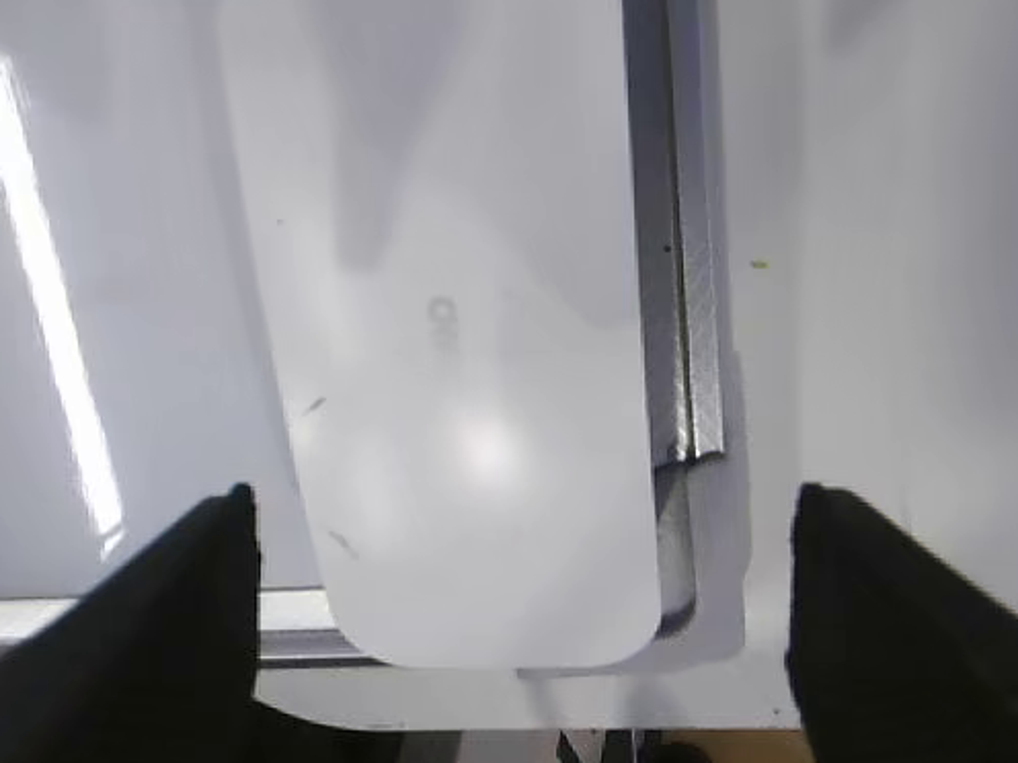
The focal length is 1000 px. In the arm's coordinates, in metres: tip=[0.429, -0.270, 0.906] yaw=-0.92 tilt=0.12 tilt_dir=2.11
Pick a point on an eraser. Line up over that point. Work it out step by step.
Eraser: pixel (442, 284)
Where the gripper would land: (546, 399)
Offset right in the image ≈ -0.017 m
Offset up in the image ≈ 0.018 m
Image right, in the arm's axes = (cos(yaw), sin(yaw)) = (cos(-0.92), sin(-0.92)) = (0.606, -0.796)
Image up, in the arm's axes = (-sin(yaw), cos(yaw)) = (0.796, 0.606)
Move = offset right * image right + offset up * image up = -0.017 * (0.606, -0.796) + 0.018 * (0.796, 0.606) = (0.004, 0.024) m
Target = tip + move = (0.429, -0.270) + (0.004, 0.024) = (0.433, -0.246) m
Distance to move = sqrt(0.004^2 + 0.024^2) = 0.024 m
Already lined up (within 0.02 m)? 0.024 >= 0.02, so no
